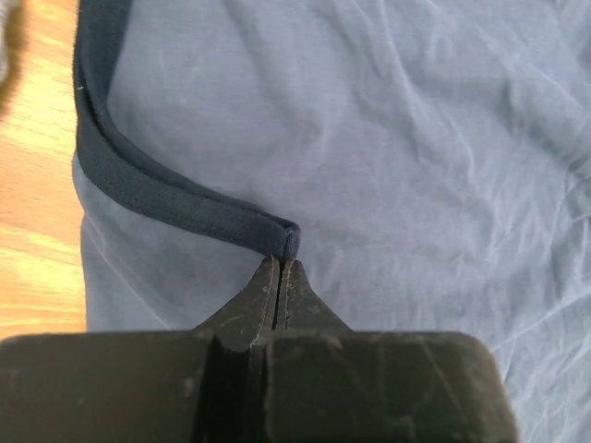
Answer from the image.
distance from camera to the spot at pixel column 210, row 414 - 4.2 cm
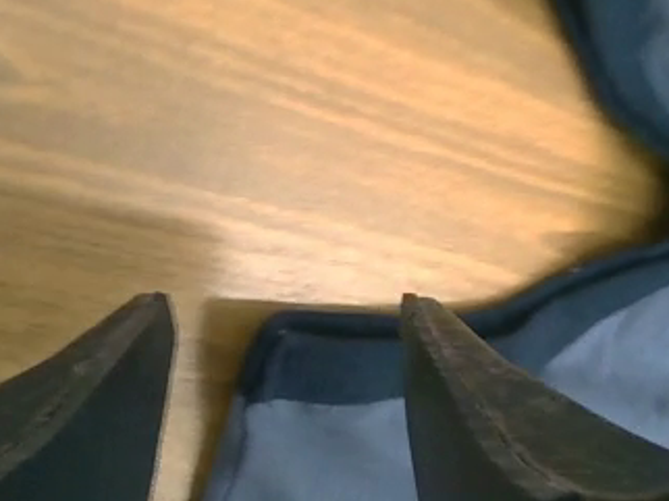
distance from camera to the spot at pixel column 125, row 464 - 11.3 cm
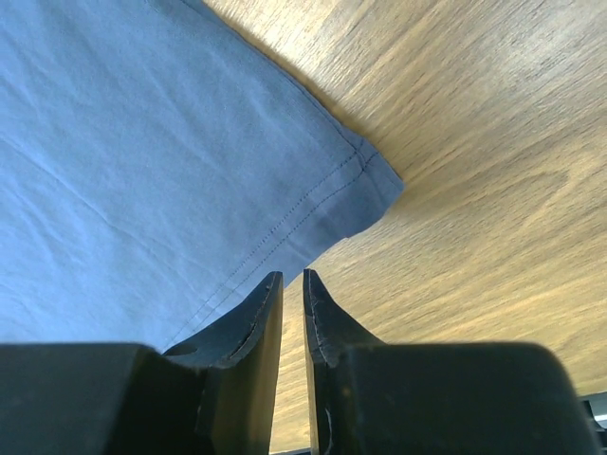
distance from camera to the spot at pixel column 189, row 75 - 14.0 cm
